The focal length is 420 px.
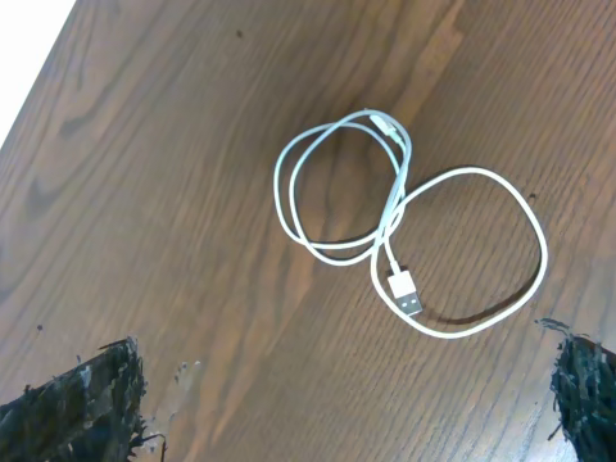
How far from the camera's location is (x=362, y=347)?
0.262m

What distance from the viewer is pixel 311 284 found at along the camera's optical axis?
28.0cm

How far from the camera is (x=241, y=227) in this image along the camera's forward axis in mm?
306

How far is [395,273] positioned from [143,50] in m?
0.288

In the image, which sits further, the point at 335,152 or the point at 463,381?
the point at 335,152

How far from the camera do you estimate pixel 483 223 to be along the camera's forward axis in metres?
0.239

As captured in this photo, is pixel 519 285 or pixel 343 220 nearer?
pixel 519 285

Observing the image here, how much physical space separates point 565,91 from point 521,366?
0.158 metres

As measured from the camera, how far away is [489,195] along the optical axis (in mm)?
238

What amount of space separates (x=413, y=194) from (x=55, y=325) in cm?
32.4

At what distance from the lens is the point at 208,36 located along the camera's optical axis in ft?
1.108

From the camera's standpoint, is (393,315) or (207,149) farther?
(207,149)

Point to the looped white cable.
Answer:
(402, 223)

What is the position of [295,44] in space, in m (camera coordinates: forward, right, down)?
(0.303, -0.008, -0.136)

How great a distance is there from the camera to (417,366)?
0.246 meters

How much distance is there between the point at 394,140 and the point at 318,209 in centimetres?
6.8

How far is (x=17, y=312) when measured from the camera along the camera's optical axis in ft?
1.307

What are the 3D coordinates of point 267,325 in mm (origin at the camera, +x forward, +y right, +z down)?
(290, -27, 65)
